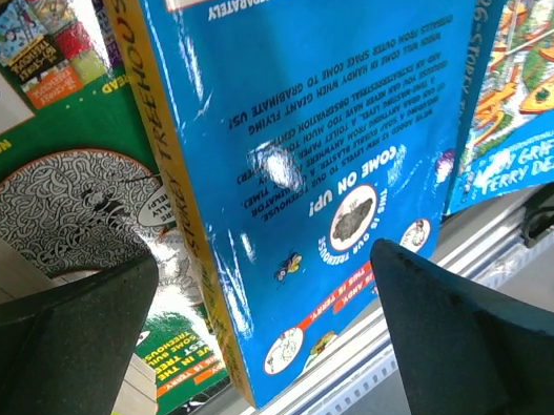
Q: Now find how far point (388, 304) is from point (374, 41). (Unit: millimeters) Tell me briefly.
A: Between point (374, 41) and point (388, 304), the distance is 84 millimetres.
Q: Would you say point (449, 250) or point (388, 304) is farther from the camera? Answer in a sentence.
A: Of point (449, 250) and point (388, 304), the camera is farther from point (449, 250).
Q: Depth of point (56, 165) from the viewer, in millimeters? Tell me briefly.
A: The depth at point (56, 165) is 107 millimetres.
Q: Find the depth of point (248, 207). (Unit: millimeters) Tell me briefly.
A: The depth at point (248, 207) is 123 millimetres.
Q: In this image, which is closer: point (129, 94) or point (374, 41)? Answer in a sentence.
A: The nearer to the camera, of point (129, 94) and point (374, 41), is point (129, 94).
